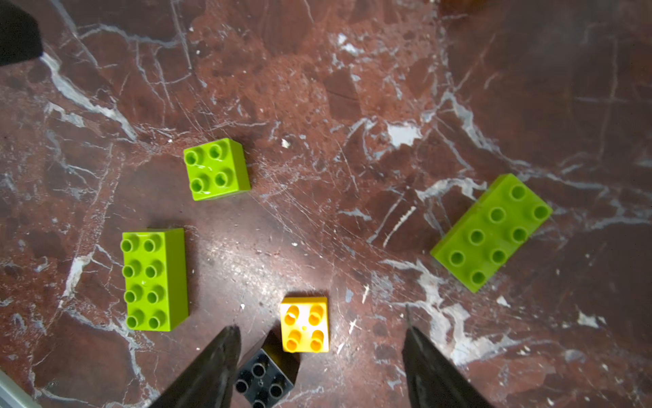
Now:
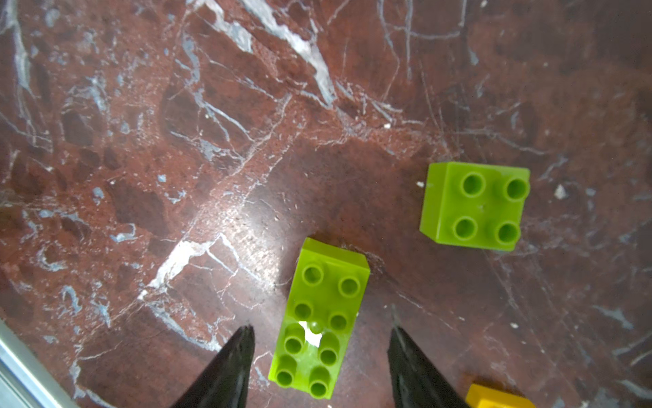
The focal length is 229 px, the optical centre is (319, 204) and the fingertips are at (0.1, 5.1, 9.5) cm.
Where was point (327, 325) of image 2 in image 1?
[144, 276]
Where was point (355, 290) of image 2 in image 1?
[153, 247]
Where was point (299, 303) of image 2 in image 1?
[125, 267]
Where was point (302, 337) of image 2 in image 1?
[135, 290]
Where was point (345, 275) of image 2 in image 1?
[144, 240]
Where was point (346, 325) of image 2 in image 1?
[156, 273]
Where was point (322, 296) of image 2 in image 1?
[136, 258]
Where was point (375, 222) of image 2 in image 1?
[183, 203]
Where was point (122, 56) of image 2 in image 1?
[17, 154]
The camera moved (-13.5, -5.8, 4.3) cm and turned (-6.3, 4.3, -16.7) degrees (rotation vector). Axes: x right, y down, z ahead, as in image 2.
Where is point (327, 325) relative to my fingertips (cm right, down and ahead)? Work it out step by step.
Same point in image 1: (144, 276)
Lens distortion: small
Corrected for the turn = (144, 276) rotated by (6.3, -4.3, 16.7) degrees = (108, 195)
Disparity in x = 108 − 327 = -219 px
Pixels from centre = 108 − 319 = -211 px
Depth = (focal length × move right − pixels from centre × move ahead) ÷ disparity = (229 × (-13.5) − (-211) × 4.3) ÷ (-219) = (-3091.5 − (-907.3)) ÷ (-219) = -2184.2 ÷ (-219) = 10.0 cm
Right of the camera ≈ 0.3 cm
Down from the camera ≈ 4.9 cm
From the fingertips = (right, down, depth) − fingertips = (0.3, 4.9, 10.0) − (0.1, 5.1, 9.5) = (0.2, -0.2, 0.5) cm
Between the fingers? yes
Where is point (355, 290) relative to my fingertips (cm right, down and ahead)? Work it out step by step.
Same point in image 1: (153, 247)
Lens distortion: small
Corrected for the turn = (153, 247) rotated by (6.3, -4.3, 16.7) degrees = (124, 169)
Disparity in x = 124 − 355 = -231 px
Pixels from centre = 124 − 319 = -195 px
Depth = (focal length × move right − pixels from centre × move ahead) ÷ disparity = (229 × (-13.5) − (-195) × 4.3) ÷ (-231) = (-3091.5 − (-838.5)) ÷ (-231) = -2253 ÷ (-231) = 9.8 cm
Right of the camera ≈ 1.5 cm
Down from the camera ≈ 3.4 cm
From the fingertips = (right, down, depth) − fingertips = (1.5, 3.4, 9.8) − (0.1, 5.1, 9.5) = (1.4, -1.7, 0.3) cm
Between the fingers? maybe
